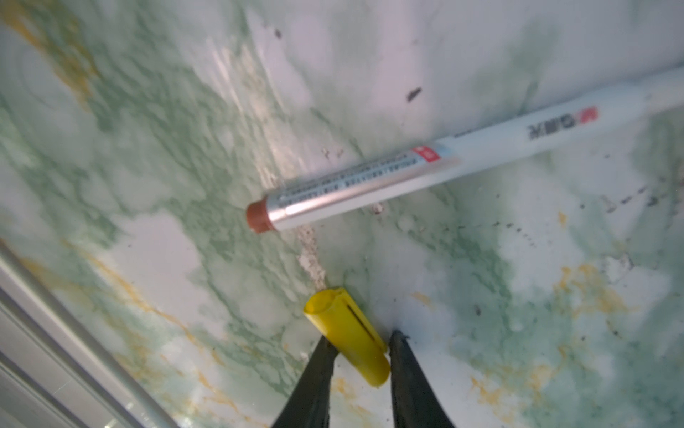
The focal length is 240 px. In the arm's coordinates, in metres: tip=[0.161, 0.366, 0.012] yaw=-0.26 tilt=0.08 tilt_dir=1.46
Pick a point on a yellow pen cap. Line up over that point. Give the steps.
Yellow pen cap: pixel (346, 326)
Going straight down, the gripper lands at: (359, 344)
Error right in the picture ≈ -0.004 m
Error up in the picture ≈ 0.014 m
Picture right, in the arm's axes = (cos(yaw), sin(yaw)) = (cos(-0.26), sin(-0.26)) = (0.966, -0.257)
Picture up, in the arm's axes = (-sin(yaw), cos(yaw)) = (0.257, 0.966)
Move = error right × picture right + error up × picture up = -0.004 × (0.966, -0.257) + 0.014 × (0.257, 0.966) = (0.000, 0.015) m
Target = tip + move = (0.161, 0.366) + (0.000, 0.015) = (0.161, 0.381) m
Length of the move = √(0.000² + 0.015²) = 0.015 m
Lined up before moving (within 0.02 m)? 0.015 < 0.02, so yes
